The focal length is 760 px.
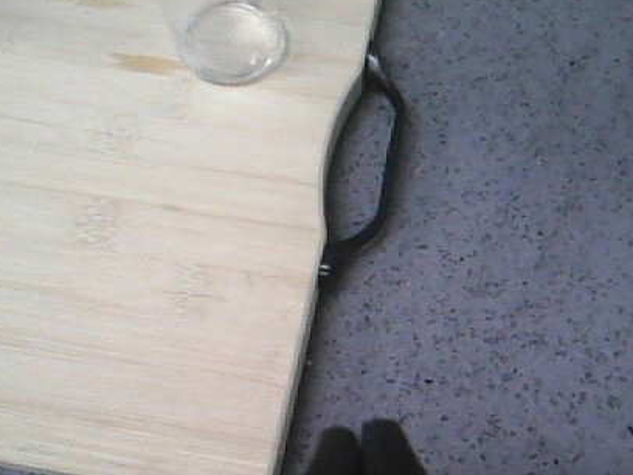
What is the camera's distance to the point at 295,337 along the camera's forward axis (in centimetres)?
26.3

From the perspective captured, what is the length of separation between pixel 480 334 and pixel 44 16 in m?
0.228

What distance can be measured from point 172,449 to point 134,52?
6.67 inches

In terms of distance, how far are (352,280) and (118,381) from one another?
0.304 ft

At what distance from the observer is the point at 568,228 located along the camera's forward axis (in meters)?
0.297

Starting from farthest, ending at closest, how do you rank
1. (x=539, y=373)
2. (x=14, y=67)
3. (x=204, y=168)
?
1. (x=14, y=67)
2. (x=204, y=168)
3. (x=539, y=373)

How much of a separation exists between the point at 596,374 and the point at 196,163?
17.1 centimetres

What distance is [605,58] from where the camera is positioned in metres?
0.335

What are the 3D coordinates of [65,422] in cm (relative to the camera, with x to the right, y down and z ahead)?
(-8.2, 6.1, 25.4)

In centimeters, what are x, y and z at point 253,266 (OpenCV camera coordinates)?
(-2.3, 1.1, 27.8)

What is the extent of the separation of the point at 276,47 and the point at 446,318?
0.134 metres

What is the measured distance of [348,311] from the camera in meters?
0.286

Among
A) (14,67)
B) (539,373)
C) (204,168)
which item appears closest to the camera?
(539,373)

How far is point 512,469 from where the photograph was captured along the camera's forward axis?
25.5 cm

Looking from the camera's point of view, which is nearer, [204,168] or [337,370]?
[337,370]

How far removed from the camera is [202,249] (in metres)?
0.283

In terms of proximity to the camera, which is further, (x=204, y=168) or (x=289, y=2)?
(x=289, y=2)

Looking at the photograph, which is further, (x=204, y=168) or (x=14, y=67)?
(x=14, y=67)

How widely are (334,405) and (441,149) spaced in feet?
0.387

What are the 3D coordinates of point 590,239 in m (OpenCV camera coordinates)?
(0.108, 0.001, 0.294)

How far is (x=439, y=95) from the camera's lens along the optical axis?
0.331 m

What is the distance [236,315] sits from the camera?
0.269m

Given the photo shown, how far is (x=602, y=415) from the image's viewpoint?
26.2 cm
